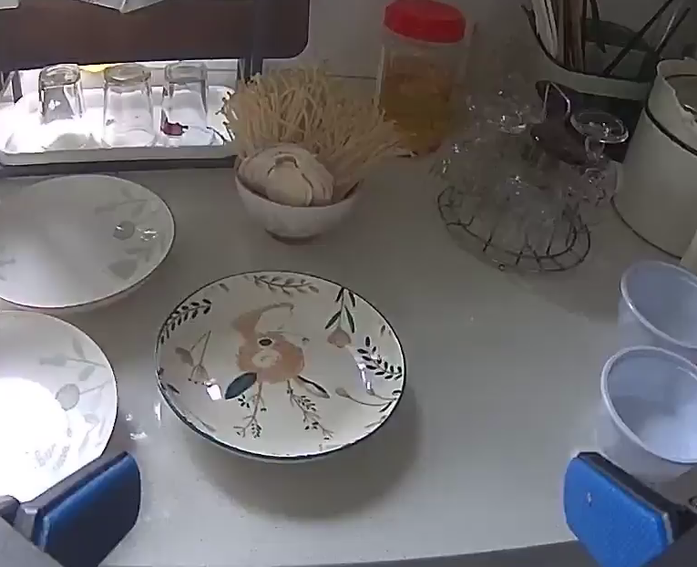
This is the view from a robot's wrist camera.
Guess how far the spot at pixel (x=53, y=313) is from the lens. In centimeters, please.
About 51.7 centimeters.
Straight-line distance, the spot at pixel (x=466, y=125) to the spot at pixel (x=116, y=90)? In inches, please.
About 14.7 inches.
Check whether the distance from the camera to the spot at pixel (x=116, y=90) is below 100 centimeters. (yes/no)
Yes.
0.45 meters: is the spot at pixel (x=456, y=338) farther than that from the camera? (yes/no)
Yes.
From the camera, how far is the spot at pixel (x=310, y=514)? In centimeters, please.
About 43.2 centimeters.
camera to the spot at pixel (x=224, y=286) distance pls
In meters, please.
About 0.546 meters.
